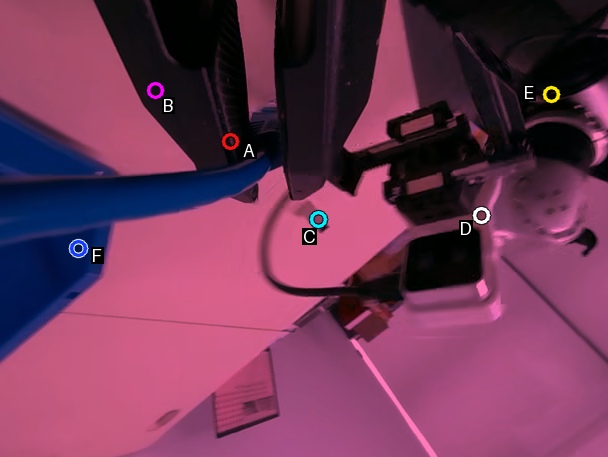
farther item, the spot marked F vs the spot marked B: the spot marked F
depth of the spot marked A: 7.1 centimeters
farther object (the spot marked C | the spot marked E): the spot marked C
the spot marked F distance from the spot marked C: 26.6 centimeters
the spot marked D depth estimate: 19.8 centimeters
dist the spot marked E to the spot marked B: 32.5 centimeters
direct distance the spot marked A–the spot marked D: 16.4 centimeters
